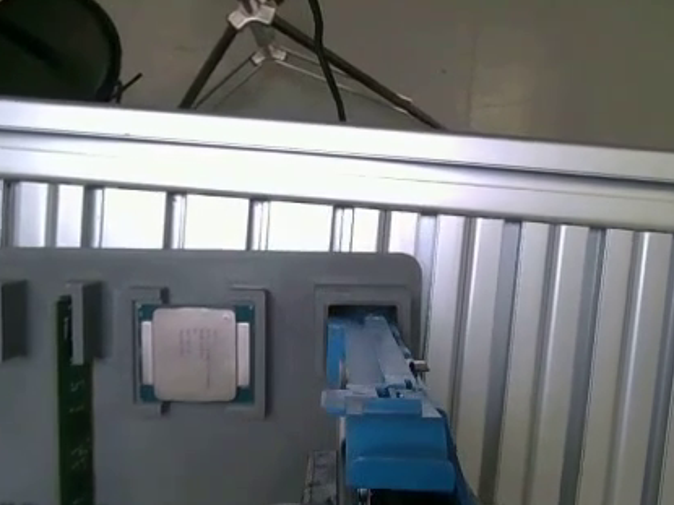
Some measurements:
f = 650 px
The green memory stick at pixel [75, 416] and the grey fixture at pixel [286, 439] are 9.5 centimeters apart.
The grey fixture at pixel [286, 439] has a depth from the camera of 29.1 centimeters.
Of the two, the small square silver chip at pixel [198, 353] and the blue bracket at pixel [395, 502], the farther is the small square silver chip.
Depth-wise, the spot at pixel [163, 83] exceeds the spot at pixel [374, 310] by 81.4 centimeters.
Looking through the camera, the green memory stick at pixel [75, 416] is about 28.2 centimeters away.
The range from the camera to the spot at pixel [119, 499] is 29.2 centimeters.
